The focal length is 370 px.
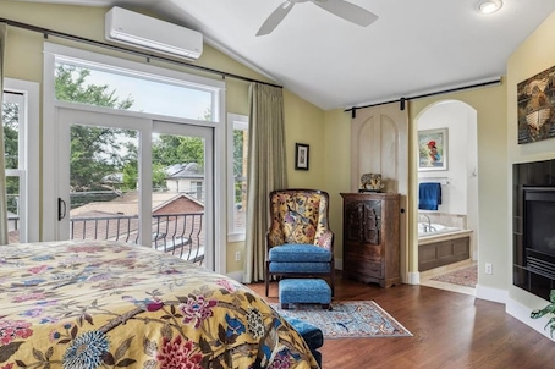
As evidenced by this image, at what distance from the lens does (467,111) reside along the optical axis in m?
6.13

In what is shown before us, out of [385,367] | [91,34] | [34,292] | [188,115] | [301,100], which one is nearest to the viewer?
[34,292]

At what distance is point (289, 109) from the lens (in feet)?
16.1

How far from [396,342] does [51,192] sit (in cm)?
305

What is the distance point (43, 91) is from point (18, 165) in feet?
2.15

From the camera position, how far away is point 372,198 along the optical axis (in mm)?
4340

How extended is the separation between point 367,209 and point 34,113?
3473 millimetres

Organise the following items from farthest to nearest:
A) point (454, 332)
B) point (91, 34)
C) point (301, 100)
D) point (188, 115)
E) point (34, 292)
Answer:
1. point (301, 100)
2. point (188, 115)
3. point (91, 34)
4. point (454, 332)
5. point (34, 292)

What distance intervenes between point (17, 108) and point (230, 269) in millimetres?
2615

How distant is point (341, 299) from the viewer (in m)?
3.73

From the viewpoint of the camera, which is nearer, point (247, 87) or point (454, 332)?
point (454, 332)

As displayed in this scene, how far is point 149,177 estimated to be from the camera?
380 cm

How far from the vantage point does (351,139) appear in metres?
4.99

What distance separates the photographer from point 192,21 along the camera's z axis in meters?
3.75

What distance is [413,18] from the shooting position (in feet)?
9.92

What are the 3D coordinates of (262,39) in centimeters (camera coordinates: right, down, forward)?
(-15, -146, 374)

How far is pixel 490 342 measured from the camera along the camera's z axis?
265cm

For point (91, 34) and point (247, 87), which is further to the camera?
point (247, 87)

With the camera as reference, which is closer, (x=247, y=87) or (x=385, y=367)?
(x=385, y=367)

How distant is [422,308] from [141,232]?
284cm

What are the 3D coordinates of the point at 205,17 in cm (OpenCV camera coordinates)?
(-69, -161, 359)

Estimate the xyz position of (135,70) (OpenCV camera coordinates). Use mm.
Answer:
(-1394, -1122, 3667)

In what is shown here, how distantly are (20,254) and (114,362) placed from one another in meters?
1.22
